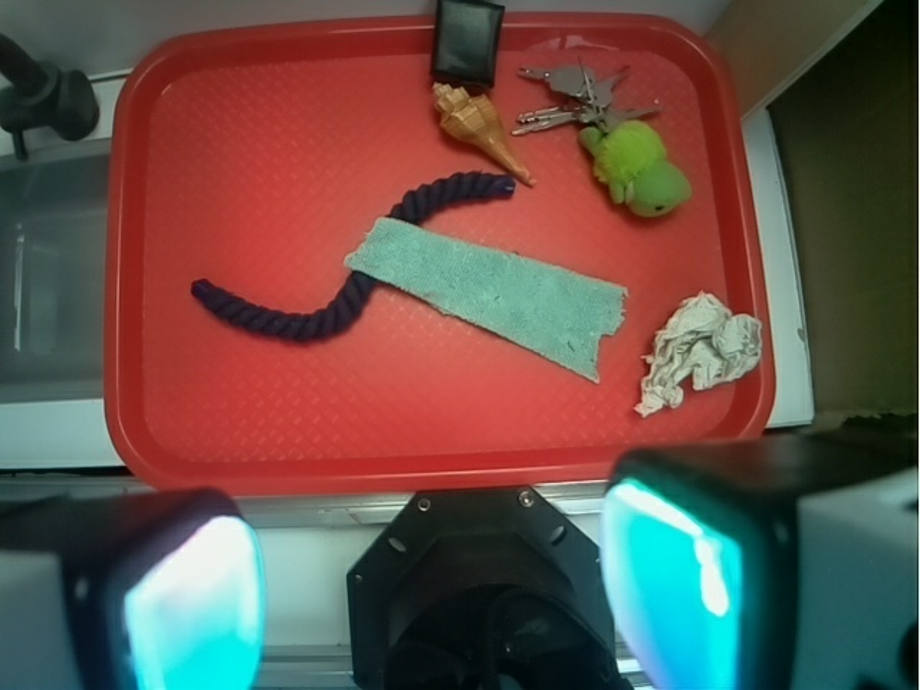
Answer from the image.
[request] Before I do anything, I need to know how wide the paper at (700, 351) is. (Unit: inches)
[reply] 2.6 in
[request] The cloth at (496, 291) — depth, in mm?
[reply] 290 mm
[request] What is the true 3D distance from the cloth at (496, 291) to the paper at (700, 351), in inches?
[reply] 4.9 in
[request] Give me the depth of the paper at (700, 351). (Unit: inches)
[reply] 10.7 in
